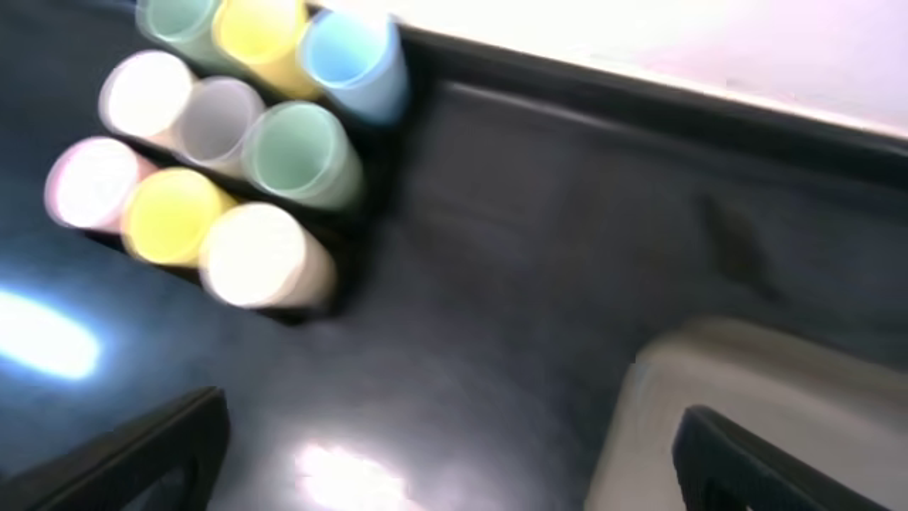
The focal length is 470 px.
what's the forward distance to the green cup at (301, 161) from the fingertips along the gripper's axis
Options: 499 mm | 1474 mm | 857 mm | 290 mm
290 mm
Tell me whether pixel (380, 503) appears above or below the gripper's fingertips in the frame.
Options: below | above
below
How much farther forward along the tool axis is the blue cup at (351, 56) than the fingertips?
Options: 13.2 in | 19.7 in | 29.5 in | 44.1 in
13.2 in
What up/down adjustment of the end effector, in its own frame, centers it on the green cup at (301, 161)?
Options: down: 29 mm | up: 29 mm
down: 29 mm
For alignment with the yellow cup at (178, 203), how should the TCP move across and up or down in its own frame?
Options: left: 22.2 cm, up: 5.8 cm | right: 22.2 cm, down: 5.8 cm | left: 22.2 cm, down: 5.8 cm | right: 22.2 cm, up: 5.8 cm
left: 22.2 cm, down: 5.8 cm
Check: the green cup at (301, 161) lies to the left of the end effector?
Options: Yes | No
Yes
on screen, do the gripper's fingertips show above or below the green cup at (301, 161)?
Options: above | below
below
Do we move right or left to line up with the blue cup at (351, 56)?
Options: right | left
left
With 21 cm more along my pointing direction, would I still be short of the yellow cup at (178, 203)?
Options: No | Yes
Yes
